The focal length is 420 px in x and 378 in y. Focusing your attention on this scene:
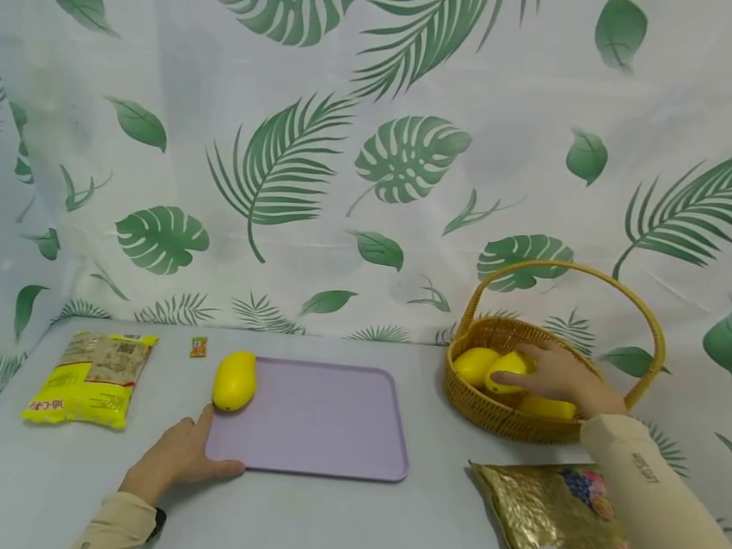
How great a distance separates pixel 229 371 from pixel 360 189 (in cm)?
36.7

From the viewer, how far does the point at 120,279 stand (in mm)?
660

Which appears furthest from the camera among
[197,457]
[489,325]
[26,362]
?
[489,325]

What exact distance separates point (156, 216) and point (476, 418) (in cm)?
61.5

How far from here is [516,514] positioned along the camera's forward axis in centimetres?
56.2

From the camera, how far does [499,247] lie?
71.1cm

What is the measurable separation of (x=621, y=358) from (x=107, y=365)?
841 millimetres

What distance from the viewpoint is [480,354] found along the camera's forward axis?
0.766 meters

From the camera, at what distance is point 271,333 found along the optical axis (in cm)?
80.1

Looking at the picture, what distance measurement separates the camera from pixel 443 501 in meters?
0.589

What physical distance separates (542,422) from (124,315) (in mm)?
729

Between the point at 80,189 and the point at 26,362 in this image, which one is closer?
the point at 80,189

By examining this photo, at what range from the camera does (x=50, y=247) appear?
55.4 cm

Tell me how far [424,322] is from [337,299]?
0.596 ft

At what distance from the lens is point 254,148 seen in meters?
0.544

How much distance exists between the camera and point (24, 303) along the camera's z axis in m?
0.581

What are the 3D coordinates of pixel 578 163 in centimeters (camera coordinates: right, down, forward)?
(26.9, -15.9, 59.7)

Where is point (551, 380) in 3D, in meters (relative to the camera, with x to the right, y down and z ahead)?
(0.232, 0.150, 0.578)

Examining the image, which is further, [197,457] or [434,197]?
[434,197]

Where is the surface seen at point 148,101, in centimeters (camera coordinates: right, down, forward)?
(-27.8, -24.7, 49.7)

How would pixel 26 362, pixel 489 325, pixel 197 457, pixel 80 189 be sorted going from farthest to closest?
pixel 489 325 → pixel 26 362 → pixel 80 189 → pixel 197 457

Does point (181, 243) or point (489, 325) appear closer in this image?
point (181, 243)

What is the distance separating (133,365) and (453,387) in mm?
525
